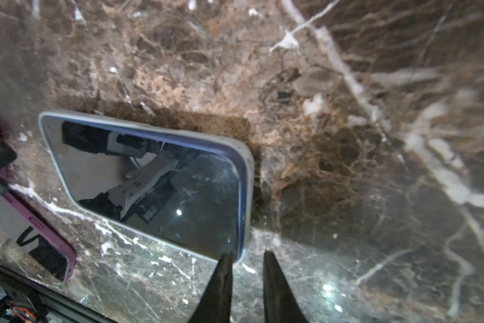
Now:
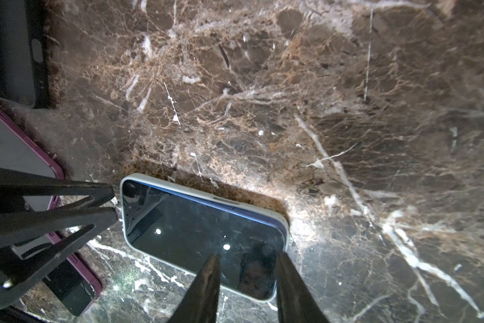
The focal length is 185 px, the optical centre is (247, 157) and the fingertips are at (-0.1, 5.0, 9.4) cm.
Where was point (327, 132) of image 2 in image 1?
out of view
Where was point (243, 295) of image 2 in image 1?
[206, 258]
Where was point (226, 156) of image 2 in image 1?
[153, 61]
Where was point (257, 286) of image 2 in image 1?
[218, 245]
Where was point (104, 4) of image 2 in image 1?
out of view
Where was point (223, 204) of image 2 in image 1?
[153, 131]
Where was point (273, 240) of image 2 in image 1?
[222, 176]
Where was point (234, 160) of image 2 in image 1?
[165, 66]
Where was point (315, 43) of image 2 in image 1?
out of view
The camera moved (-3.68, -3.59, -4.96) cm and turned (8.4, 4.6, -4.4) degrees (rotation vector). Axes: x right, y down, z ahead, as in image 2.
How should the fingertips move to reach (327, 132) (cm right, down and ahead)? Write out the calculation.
In image 1: out of view, so can't triangulate
Depth by eye: about 12.6 cm
Right of the camera = (x - centre x) * depth / focal length = (327 - 247) * 12.6 / 185 = 5.4 cm
Down from the camera = (y - centre y) * depth / focal length = (132 - 157) * 12.6 / 185 = -1.7 cm
Offset = (right, down, depth) - fingertips = (5.4, -1.7, 12.6) - (-0.1, 5.0, 9.4) = (5.5, -6.7, 3.2) cm
Between the fingers? no
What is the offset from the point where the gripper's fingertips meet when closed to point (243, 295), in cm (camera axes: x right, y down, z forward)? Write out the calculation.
In image 1: (206, 258)
Lens distortion: small
Corrected for the turn = (206, 258) rotated by (-8.4, -4.6, 4.4) degrees = (175, 295)
Disparity in x = 175 - 243 = -68 px
Pixels from centre = 175 - 247 = -72 px
Depth = (focal length * move right - pixels from centre * move ahead) / disparity = (185 * (-3.68) - (-72) * (-4.96)) / (-68) = (-680.8 - 357.12) / (-68) = -1037.92 / (-68) = 15.3 cm
Right of the camera: about -0.4 cm
Down from the camera: about 10.8 cm
Offset = (right, down, depth) - fingertips = (-0.4, 10.8, 15.3) - (-0.1, 5.0, 9.4) = (-0.3, 5.8, 5.9) cm
Between the fingers? no
